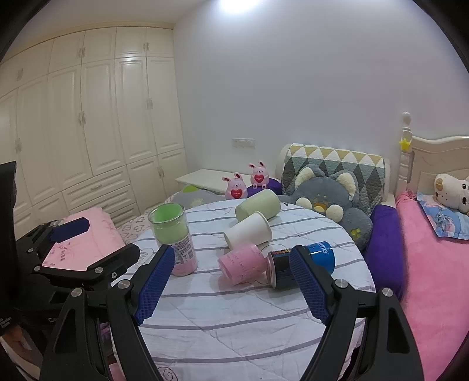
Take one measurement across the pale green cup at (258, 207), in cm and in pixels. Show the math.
Real size ≈ 12.4 cm
Edges: (237, 219), (278, 198)
Size in the image = √((278 - 237)² + (219 - 198)²) = 46 px
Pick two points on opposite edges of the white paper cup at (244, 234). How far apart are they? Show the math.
Real size ≈ 9.5 cm
Edges: (227, 244), (268, 223)
Size in the image = √((268 - 227)² + (244 - 223)²) = 46 px
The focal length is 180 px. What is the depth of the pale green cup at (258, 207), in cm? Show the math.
Depth = focal length × real size / size in the image = 180 × 12.4 / 46 = 48.5 cm
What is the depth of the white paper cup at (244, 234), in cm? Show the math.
Depth = focal length × real size / size in the image = 180 × 9.5 / 46 = 37.2 cm
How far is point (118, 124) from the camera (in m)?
1.52
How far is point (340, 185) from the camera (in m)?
0.84
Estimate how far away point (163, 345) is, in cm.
18.8
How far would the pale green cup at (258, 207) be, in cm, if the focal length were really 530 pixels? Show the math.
Depth = focal length × real size / size in the image = 530 × 12.4 / 46 = 142.9 cm
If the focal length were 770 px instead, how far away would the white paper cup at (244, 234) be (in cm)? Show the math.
Depth = focal length × real size / size in the image = 770 × 9.5 / 46 = 159.0 cm
